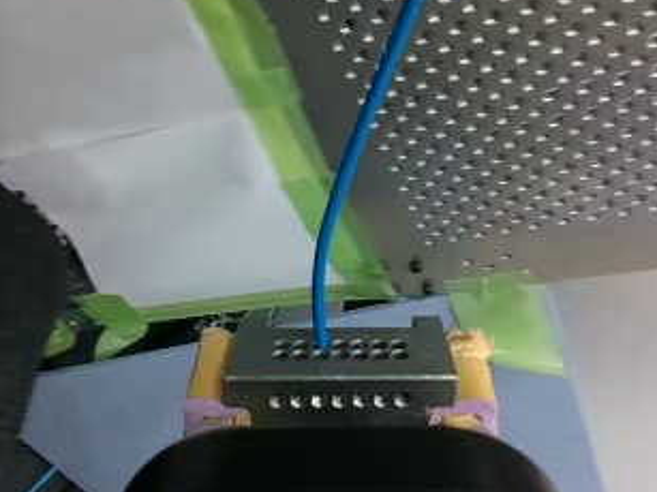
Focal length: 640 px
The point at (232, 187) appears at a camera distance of 50 centimetres.
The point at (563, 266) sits 50 centimetres from the camera.
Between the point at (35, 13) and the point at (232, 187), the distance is 17 centimetres.
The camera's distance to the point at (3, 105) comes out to 50 centimetres.
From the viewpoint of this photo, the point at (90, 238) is 60 centimetres away.
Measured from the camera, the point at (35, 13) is 42 centimetres away.
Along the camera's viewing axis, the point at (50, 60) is 45 centimetres out.
